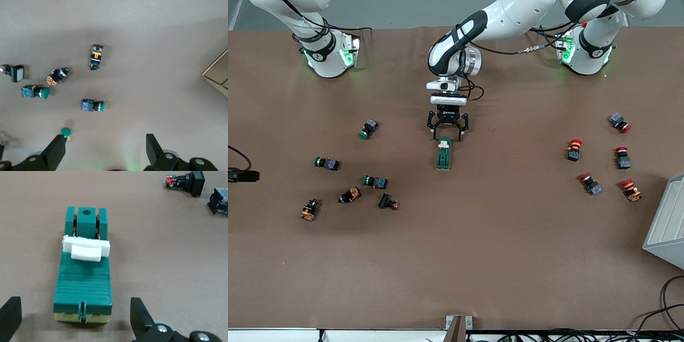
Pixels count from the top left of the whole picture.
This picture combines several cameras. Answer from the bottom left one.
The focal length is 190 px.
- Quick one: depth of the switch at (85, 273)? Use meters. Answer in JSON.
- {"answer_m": 0.153}
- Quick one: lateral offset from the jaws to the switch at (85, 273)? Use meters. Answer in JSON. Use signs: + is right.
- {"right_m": 0.008}
